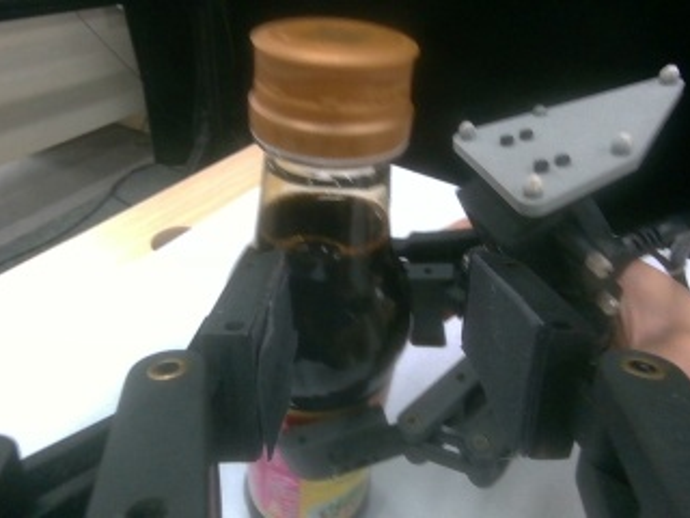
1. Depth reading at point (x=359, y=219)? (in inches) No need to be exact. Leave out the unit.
5
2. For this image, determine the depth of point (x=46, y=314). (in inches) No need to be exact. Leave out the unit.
15
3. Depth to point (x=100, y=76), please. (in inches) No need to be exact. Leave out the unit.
60
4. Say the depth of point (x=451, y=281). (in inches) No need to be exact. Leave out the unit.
8
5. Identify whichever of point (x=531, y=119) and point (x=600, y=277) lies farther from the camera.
point (x=531, y=119)
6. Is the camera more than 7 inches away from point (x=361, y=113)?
No
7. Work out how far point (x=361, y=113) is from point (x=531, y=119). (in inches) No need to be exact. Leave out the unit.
3
